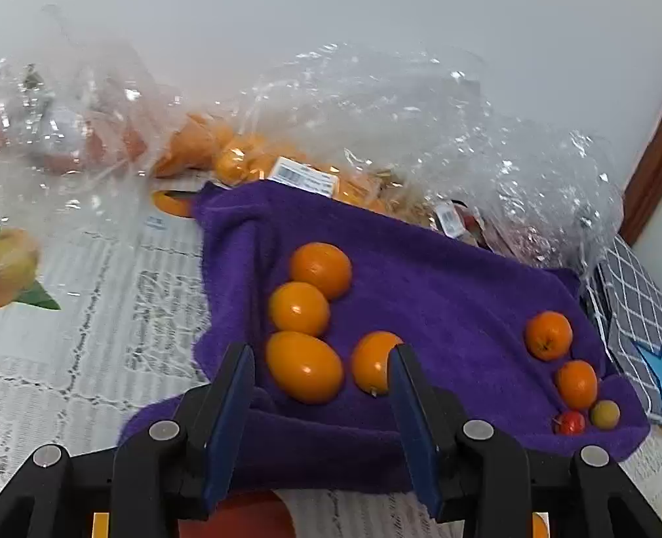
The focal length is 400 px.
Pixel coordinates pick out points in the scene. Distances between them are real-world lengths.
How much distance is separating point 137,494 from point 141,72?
0.290 meters

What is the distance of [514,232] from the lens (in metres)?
0.427

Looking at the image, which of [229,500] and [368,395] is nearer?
[229,500]

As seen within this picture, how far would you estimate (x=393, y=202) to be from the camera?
1.271ft

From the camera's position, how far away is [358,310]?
276mm

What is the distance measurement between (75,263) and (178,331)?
0.260ft

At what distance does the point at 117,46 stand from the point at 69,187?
4.32 inches

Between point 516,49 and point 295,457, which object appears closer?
point 295,457

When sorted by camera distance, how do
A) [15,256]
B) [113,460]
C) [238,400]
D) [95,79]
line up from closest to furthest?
[113,460], [238,400], [15,256], [95,79]

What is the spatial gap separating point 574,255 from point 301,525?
1.394 feet

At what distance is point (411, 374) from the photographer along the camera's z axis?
4.07 inches

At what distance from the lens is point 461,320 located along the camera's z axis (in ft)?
1.025

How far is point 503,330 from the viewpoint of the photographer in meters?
0.316

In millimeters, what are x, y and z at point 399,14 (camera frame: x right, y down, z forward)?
(78, -281, 379)

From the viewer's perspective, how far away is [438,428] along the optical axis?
0.082 meters

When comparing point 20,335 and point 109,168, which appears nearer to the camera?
point 20,335

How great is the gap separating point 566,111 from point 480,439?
1.948 feet

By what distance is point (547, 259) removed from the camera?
42.0 cm

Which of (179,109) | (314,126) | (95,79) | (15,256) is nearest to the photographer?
(15,256)

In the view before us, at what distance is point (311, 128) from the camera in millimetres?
373

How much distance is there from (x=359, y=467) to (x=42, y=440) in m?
0.138

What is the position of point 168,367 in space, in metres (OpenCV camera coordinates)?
(-0.081, 0.050, 0.186)

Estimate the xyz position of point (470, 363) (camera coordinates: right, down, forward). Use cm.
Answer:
(10.0, 6.9, 27.4)
